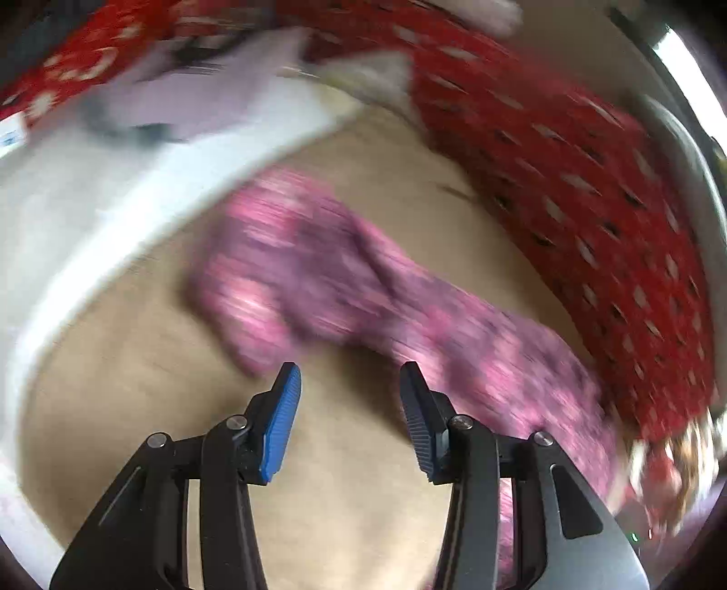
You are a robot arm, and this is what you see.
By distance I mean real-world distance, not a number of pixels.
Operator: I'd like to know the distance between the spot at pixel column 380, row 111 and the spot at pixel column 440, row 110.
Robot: 106mm
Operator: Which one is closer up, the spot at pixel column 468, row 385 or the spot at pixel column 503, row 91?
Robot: the spot at pixel column 468, row 385
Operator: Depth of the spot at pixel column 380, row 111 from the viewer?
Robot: 267mm
